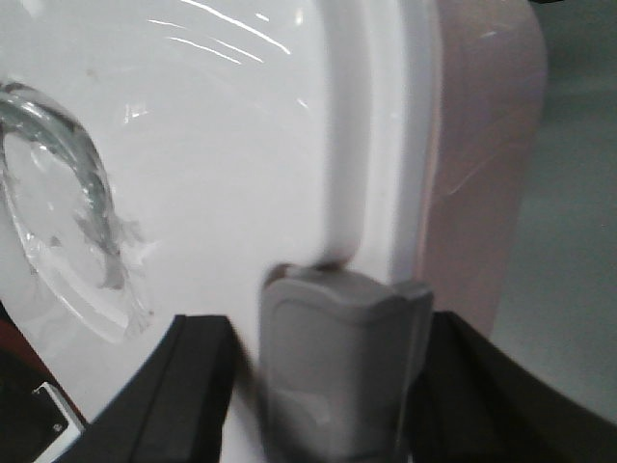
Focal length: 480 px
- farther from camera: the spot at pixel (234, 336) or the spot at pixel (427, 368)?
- The spot at pixel (234, 336).
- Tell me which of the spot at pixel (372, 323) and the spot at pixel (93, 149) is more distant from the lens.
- The spot at pixel (93, 149).
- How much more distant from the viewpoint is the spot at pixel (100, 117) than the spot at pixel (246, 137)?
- 38 millimetres.
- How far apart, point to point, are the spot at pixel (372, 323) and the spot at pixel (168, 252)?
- 73 millimetres.
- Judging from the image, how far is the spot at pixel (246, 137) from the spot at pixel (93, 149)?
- 73 millimetres.
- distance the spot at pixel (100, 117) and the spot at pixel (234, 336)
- 75 millimetres.
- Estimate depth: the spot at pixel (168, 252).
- 134 millimetres.
